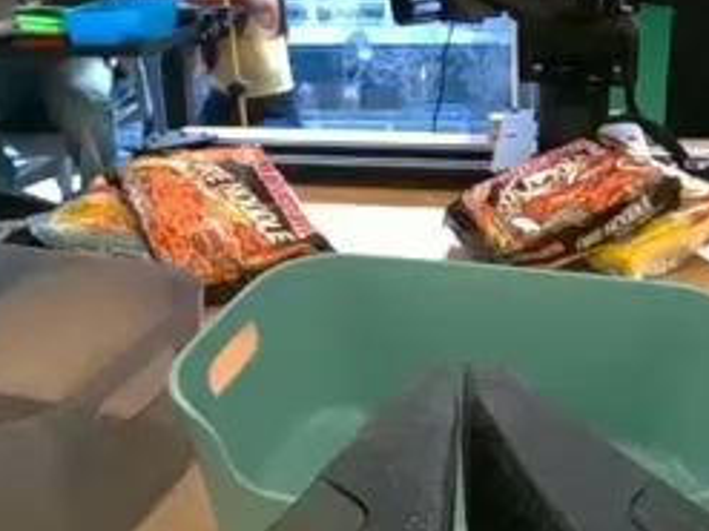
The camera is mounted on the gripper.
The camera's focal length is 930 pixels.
Input: Left or right: in which direction does the teal tray near (638, 351) need to move to be horizontally centred, with the camera kept still?
Output: left
Input: Image-space vertical direction of the dark red-brown Maruchan packet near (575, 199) relative to the teal tray near (638, 351): up or down?
Output: up
Input: Determine whether the dark red-brown Maruchan packet must move left or right to become horizontally centred in the image.
Output: left
